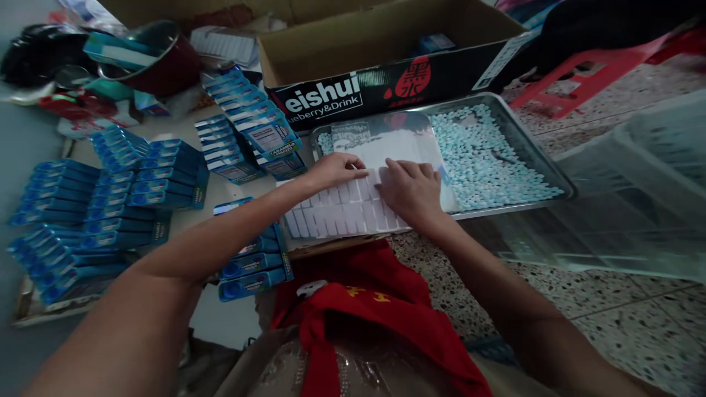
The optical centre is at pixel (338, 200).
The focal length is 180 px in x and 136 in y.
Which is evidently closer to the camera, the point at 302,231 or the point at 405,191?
the point at 405,191

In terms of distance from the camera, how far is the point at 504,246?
0.620 meters

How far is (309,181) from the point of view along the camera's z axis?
254mm

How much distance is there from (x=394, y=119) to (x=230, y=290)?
0.599 m

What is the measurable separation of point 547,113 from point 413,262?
5.752ft

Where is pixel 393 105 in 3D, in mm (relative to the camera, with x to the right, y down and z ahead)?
(139, -320, 446)

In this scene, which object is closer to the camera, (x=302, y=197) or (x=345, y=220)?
(x=302, y=197)

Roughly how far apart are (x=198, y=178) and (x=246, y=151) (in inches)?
7.22

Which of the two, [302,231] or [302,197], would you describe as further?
[302,231]

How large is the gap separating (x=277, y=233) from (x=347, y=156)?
250 millimetres

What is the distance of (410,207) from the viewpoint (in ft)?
0.891

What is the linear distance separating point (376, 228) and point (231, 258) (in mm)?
269

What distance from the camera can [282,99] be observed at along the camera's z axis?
15.19 inches

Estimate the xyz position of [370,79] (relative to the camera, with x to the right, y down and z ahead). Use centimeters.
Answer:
(6.8, -34.6, 37.9)

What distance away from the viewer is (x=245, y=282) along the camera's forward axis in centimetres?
28.1

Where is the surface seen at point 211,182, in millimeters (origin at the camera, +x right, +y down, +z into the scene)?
(-353, -68, 490)

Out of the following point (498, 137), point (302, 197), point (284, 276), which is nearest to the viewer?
point (302, 197)

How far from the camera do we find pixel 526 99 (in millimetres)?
1358

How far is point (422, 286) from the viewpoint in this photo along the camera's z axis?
0.422 m

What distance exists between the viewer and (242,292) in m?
0.275

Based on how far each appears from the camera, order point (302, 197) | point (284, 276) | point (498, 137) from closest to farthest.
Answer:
point (302, 197)
point (284, 276)
point (498, 137)

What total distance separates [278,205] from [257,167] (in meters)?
0.243

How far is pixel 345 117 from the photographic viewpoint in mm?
469
